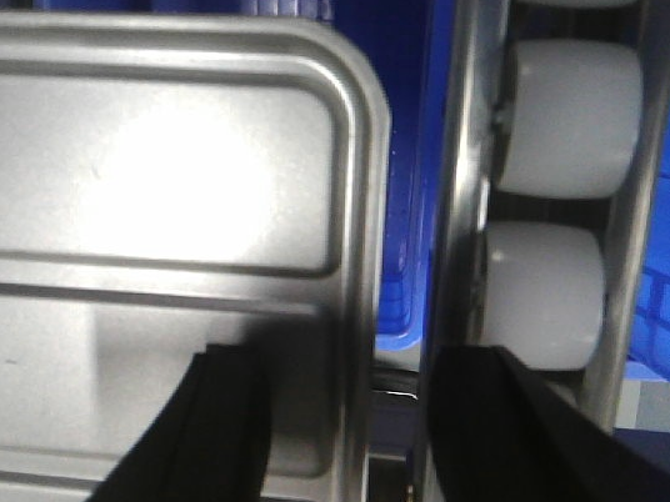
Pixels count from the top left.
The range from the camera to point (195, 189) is twelve centimetres.
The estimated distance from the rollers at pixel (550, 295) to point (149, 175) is nine centimetres.
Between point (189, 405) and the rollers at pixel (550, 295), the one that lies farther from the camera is the rollers at pixel (550, 295).
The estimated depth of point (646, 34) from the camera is thirteen centimetres.
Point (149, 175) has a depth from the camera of twelve centimetres.
